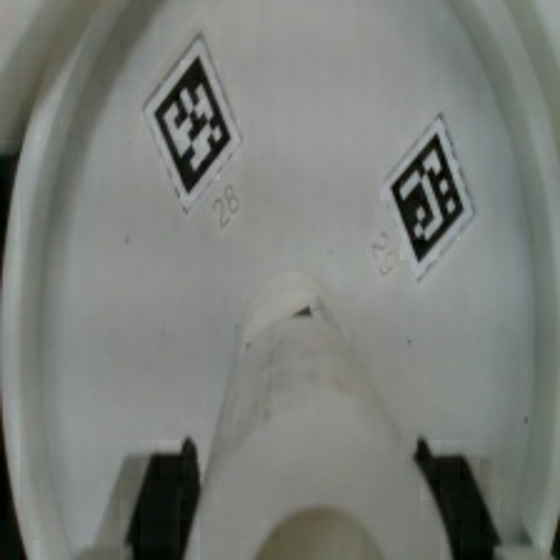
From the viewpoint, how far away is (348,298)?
0.154m

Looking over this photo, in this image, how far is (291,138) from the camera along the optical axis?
149 millimetres

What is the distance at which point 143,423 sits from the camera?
156 mm

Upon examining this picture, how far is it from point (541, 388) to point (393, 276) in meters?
0.061

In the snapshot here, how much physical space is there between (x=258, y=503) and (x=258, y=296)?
0.090 m

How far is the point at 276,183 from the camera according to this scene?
0.150 metres

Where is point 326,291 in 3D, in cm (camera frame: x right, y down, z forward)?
(1.6, 0.3, 15.3)

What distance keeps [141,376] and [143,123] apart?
5.4 cm

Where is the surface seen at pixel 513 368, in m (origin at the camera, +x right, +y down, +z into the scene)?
(0.091, 0.021, 0.157)

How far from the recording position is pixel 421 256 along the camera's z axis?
15.3 cm

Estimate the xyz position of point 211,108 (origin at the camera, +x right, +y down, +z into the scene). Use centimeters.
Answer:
(-2.7, -3.5, 14.7)

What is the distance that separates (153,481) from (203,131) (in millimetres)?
83

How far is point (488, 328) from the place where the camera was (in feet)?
0.512

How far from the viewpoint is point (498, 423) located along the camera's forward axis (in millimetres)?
159

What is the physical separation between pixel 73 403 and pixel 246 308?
7.0cm

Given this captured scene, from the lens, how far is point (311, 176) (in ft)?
0.492

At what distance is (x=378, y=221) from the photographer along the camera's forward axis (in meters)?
0.152

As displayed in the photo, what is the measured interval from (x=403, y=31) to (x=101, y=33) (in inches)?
4.29
